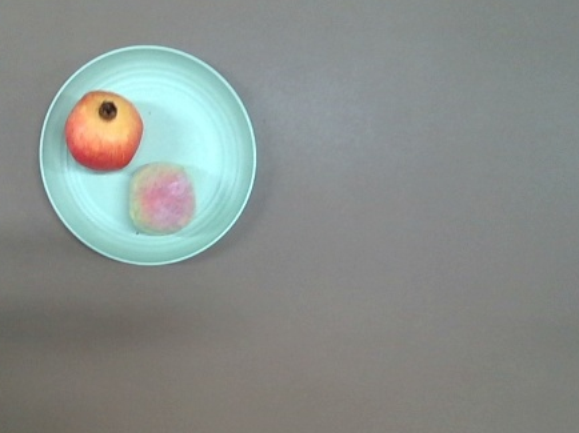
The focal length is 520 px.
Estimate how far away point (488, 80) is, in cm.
55.6
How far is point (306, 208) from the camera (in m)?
0.573
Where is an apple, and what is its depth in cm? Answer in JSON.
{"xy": [103, 129], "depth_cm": 47.0}
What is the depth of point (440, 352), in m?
0.609
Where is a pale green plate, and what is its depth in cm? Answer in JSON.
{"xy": [198, 128], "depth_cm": 55.0}
